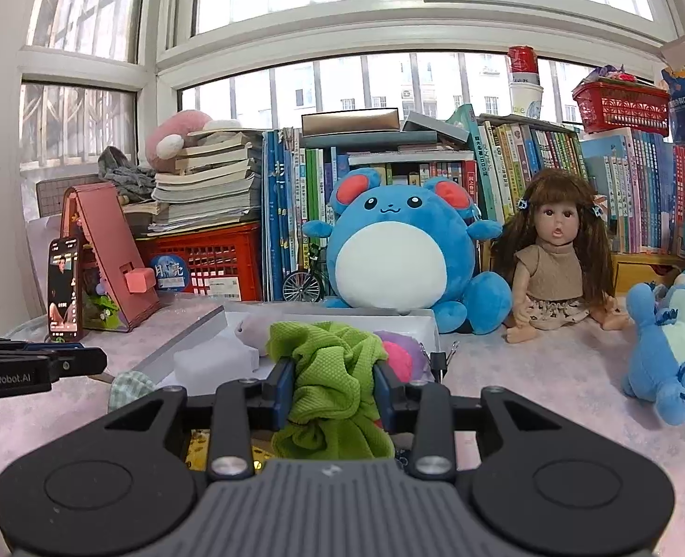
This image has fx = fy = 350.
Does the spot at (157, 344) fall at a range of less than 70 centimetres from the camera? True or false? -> True
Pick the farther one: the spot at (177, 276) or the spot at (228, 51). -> The spot at (228, 51)
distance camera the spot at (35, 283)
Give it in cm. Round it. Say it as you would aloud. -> Forty-seven centimetres
